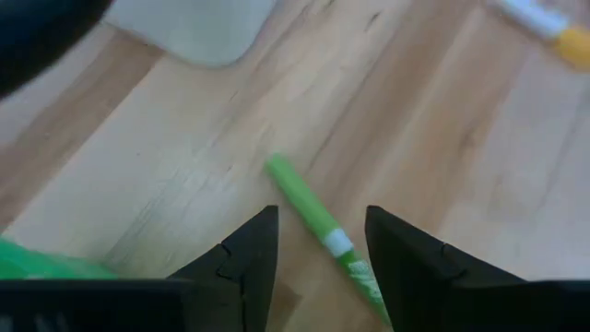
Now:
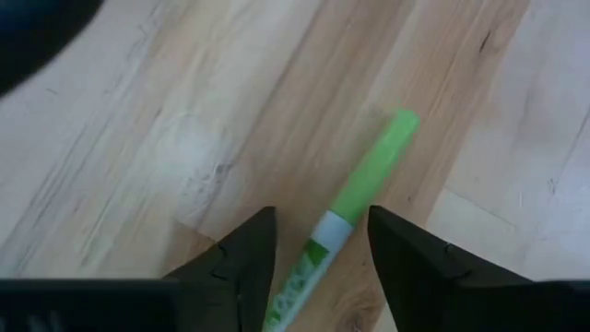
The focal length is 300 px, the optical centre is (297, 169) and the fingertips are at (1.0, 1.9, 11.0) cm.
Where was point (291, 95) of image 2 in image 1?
[326, 163]
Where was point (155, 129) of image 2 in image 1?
[223, 182]
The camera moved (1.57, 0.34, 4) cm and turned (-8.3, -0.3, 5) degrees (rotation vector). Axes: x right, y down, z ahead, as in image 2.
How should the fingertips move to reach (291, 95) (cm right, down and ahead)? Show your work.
In image 1: (326, 163)
Lens distortion: small
Corrected for the turn = (326, 163) rotated by (8.3, 0.3, -5) degrees = (325, 116)
Disparity in x = 325 - 291 = 34 px
Pixels from centre = 325 - 297 = 28 px
Depth = (focal length × move right - pixels from centre × move ahead) / disparity = (300 × 1.57 - 28 × 4) / 34 = (471 - 112) / 34 = 359 / 34 = 10.6 cm
Right of the camera = (x - centre x) × depth / focal length = (291 - 297) × 10.6 / 300 = -0.2 cm
Down from the camera = (y - centre y) × depth / focal length = (95 - 169) × 10.6 / 300 = -2.6 cm
Offset = (right, down, depth) - fingertips = (-0.2, -2.6, 10.6) - (1.0, 1.9, 11.0) = (-1.2, -4.5, -0.4) cm
Between the fingers? no
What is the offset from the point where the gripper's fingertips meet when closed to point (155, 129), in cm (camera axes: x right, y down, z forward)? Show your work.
In image 1: (223, 182)
Lens distortion: small
Corrected for the turn = (223, 182) rotated by (8.3, 0.3, -5) degrees = (224, 145)
Disparity in x = 224 - 155 = 69 px
Pixels from centre = 224 - 297 = -73 px
Depth = (focal length × move right - pixels from centre × move ahead) / disparity = (300 × 1.57 - (-73) × 4) / 69 = (471 - (-292)) / 69 = 763 / 69 = 11.1 cm
Right of the camera = (x - centre x) × depth / focal length = (155 - 297) × 11.1 / 300 = -5.3 cm
Down from the camera = (y - centre y) × depth / focal length = (129 - 169) × 11.1 / 300 = -1.5 cm
Offset = (right, down, depth) - fingertips = (-5.3, -1.5, 11.1) - (1.0, 1.9, 11.0) = (-6.3, -3.4, 0.1) cm
Between the fingers? no
